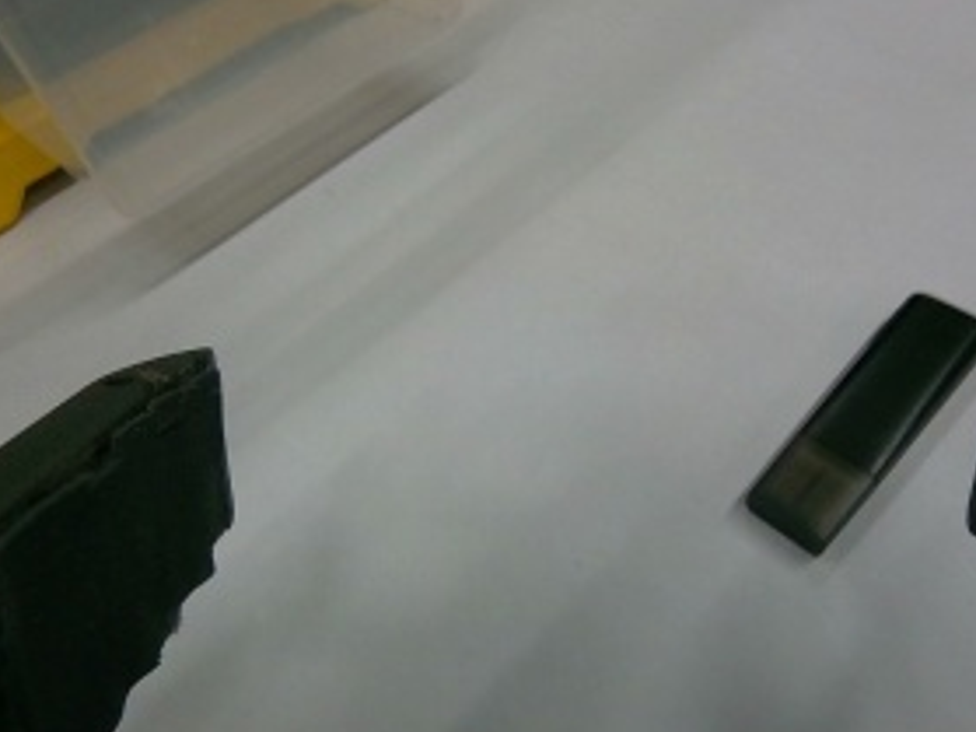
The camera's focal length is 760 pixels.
the black stick real width = 0.016 meters
the black stick range from camera = 0.144 meters
